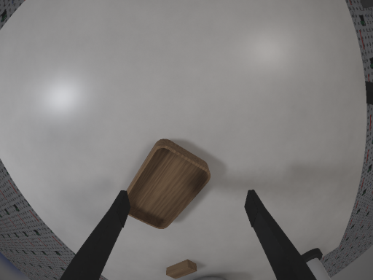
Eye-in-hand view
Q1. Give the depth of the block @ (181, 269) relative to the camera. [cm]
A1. Close to 23.9 centimeters.

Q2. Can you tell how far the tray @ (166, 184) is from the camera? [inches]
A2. Its depth is about 7.5 inches.

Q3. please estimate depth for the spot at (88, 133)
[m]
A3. Somewhere near 0.170 meters.

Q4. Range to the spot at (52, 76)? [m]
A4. 0.146 meters or so.

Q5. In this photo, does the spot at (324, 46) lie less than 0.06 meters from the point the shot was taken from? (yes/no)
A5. no

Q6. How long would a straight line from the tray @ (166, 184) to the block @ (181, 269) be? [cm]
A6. It comes to 17.4 centimeters.

